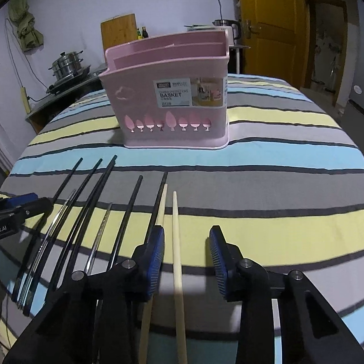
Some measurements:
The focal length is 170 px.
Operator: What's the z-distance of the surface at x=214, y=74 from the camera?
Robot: approximately 137 millimeters
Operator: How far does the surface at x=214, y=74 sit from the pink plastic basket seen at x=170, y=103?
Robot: approximately 58 millimeters
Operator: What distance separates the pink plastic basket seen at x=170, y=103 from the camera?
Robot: approximately 173 millimeters
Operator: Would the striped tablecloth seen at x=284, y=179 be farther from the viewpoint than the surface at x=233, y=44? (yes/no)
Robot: no
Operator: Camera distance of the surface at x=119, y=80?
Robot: approximately 156 millimeters
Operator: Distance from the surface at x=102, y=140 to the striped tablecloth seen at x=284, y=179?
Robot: approximately 263 millimeters
